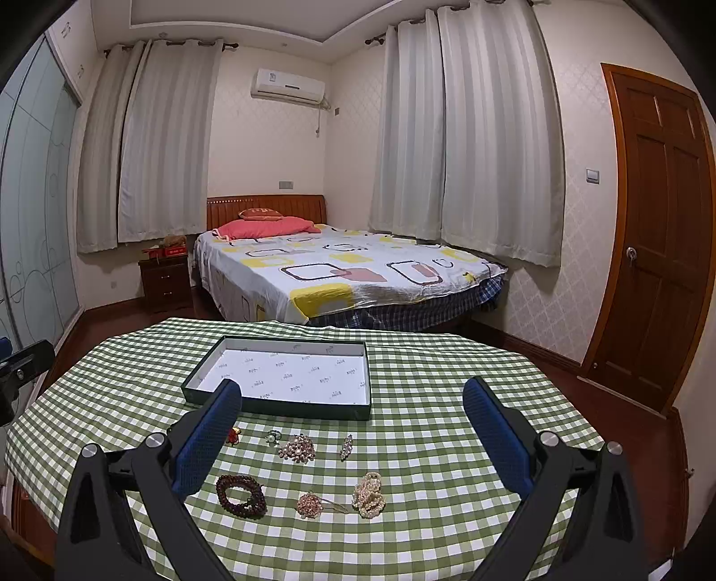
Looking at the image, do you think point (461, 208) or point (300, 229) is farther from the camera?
point (300, 229)

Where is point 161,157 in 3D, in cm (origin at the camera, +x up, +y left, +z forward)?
(132.9, 167.1, 174.1)

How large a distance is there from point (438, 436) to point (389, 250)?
134.6cm

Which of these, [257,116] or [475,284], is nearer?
[475,284]

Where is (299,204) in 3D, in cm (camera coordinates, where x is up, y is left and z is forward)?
(112.0, 54.9, 284.0)

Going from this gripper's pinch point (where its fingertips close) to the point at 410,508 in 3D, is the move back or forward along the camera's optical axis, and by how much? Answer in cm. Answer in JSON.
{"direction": "forward", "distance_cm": 12.2}

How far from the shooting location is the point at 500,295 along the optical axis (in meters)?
1.62

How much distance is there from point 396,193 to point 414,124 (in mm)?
607

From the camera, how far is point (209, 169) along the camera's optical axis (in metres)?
2.17

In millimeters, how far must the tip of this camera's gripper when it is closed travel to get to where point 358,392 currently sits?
359

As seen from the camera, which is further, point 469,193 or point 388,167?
point 388,167

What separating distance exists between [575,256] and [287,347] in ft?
5.19

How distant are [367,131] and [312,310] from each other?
2.29 m

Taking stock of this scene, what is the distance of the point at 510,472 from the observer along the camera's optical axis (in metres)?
0.06

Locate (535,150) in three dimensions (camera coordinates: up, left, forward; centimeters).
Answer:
(89.4, -107.0, 111.2)

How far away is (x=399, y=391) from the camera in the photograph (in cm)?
47.6

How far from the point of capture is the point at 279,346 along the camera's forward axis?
1.910 ft

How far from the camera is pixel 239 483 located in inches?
10.56

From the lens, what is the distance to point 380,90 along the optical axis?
2013mm

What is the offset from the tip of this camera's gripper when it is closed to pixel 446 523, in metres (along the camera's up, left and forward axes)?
(-0.212, -0.110, 0.096)

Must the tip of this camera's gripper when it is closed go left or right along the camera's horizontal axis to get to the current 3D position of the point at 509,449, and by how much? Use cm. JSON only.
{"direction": "right", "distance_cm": 5.0}

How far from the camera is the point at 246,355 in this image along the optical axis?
1.848 feet

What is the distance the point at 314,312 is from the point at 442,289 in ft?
2.14

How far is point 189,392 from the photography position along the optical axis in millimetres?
390

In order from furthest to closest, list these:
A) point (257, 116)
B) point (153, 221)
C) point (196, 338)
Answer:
1. point (257, 116)
2. point (153, 221)
3. point (196, 338)

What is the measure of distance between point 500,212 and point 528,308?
0.62 m

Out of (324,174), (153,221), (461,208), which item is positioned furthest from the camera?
(324,174)
